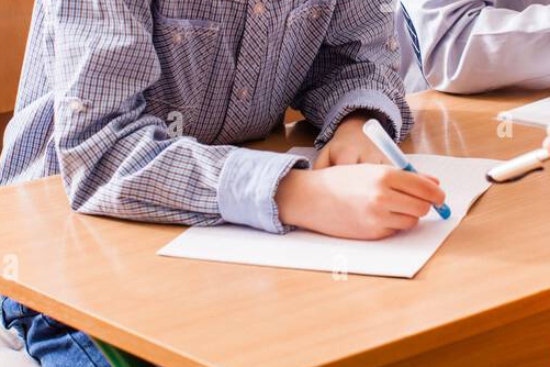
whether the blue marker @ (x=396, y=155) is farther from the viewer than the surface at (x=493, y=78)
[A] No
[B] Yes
A
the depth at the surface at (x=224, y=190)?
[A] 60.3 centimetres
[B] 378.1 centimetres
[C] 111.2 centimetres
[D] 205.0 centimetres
D
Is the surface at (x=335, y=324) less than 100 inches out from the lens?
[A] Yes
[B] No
A
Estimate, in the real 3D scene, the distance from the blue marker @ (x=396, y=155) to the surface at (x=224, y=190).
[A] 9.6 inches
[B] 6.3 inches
B
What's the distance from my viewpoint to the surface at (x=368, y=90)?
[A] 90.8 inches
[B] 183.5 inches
A
